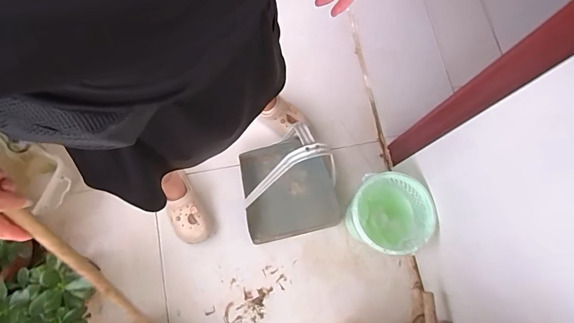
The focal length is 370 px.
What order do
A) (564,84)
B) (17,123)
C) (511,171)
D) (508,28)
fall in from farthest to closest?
(508,28)
(511,171)
(564,84)
(17,123)

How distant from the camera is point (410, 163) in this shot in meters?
1.169

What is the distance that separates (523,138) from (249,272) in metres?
0.808

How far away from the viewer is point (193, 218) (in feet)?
3.598

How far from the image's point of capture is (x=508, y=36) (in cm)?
142.1

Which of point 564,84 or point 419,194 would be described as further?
point 419,194

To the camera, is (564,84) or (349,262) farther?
(349,262)

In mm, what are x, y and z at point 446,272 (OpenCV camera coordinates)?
(440, 312, 1066)

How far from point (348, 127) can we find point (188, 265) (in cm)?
71.6

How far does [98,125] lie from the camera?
32.3 cm

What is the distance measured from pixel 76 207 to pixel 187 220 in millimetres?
359

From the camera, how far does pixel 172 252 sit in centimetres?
113.7

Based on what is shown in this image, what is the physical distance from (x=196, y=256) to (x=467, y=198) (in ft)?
2.590

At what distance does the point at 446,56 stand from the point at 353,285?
901 mm

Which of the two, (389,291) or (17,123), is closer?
(17,123)

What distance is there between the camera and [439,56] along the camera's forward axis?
139.7 cm

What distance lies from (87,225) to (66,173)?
7.16 inches

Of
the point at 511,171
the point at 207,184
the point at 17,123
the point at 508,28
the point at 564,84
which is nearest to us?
the point at 17,123

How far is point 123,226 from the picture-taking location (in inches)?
44.52

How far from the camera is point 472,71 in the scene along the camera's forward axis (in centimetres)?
138.2

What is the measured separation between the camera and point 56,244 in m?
0.515

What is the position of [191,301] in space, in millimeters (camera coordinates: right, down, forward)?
(-297, 433, 1118)

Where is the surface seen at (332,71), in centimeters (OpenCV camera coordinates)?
(16.7, -33.7, 139.6)
